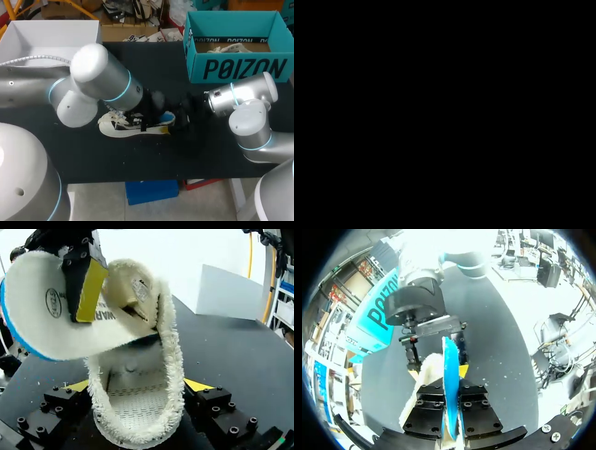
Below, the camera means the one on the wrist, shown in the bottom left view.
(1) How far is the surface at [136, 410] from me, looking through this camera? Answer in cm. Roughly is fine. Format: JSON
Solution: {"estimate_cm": 10}
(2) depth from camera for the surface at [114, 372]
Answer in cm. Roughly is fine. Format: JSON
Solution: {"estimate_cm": 13}
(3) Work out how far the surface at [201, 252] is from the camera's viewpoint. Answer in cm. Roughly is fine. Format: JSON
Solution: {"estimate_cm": 96}
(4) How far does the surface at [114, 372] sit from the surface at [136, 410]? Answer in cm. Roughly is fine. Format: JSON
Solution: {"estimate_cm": 5}
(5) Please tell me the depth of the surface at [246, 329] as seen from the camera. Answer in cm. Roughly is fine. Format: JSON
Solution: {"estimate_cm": 29}
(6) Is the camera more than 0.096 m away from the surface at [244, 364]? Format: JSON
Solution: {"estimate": true}
